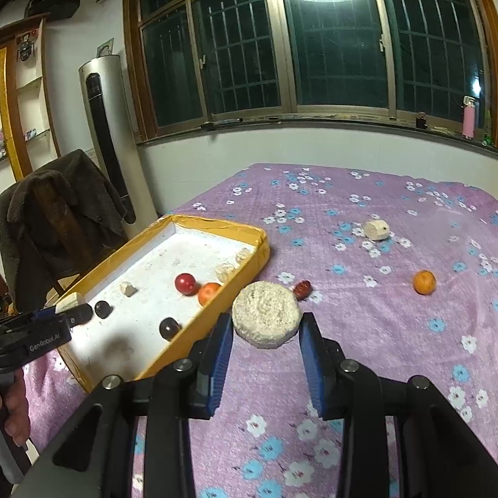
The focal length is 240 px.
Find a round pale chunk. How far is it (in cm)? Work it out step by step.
Position in the image: (266, 313)
Edge pixels: (237, 296), (295, 333)
Size in the image = √((295 − 237)² + (333 − 296)²) = 69 px
Real size ≈ 3.5 cm
Distance from the camera = focal length × real size ÷ size in the image = 240 × 3.5 ÷ 69 = 12.2 cm
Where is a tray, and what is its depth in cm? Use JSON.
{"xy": [259, 244], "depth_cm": 32.2}
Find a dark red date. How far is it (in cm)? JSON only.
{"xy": [302, 289], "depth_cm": 28.2}
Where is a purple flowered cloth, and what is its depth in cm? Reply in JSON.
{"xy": [424, 354], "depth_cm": 19.7}
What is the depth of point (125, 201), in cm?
162.0
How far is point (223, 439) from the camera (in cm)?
16.1
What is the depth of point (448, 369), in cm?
17.5
